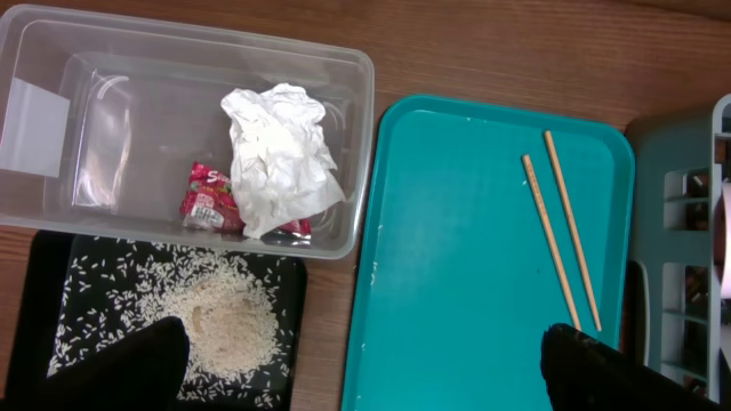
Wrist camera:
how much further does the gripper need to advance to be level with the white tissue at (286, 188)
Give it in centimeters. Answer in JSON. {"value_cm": 27.4}
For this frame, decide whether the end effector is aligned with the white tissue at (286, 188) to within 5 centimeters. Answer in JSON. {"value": false}
